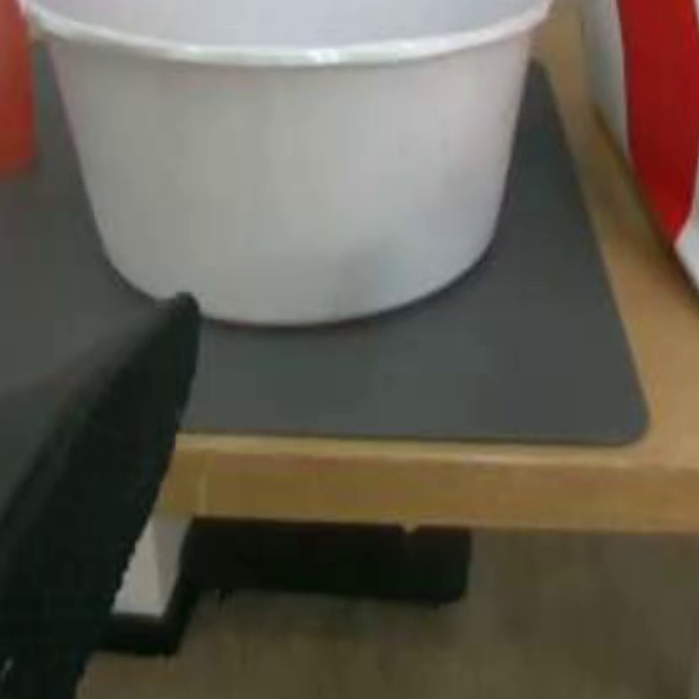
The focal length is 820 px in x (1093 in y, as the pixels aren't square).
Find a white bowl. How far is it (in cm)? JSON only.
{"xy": [292, 92], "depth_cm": 28.2}
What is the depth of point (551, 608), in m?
1.381
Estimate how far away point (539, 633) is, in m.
1.339
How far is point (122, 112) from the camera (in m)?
0.296
